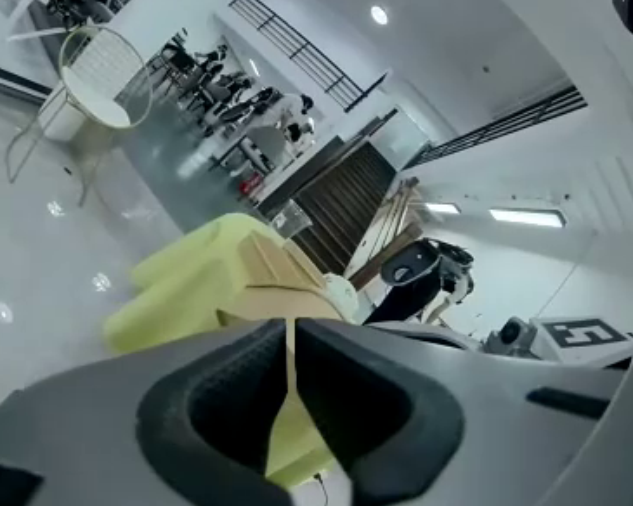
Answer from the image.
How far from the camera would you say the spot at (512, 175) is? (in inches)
110.0 inches.
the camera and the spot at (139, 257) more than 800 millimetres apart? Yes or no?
Yes.
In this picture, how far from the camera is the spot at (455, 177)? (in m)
3.962 metres.
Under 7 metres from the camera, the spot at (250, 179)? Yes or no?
Yes.
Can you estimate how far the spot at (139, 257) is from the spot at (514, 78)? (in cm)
686.1 centimetres.
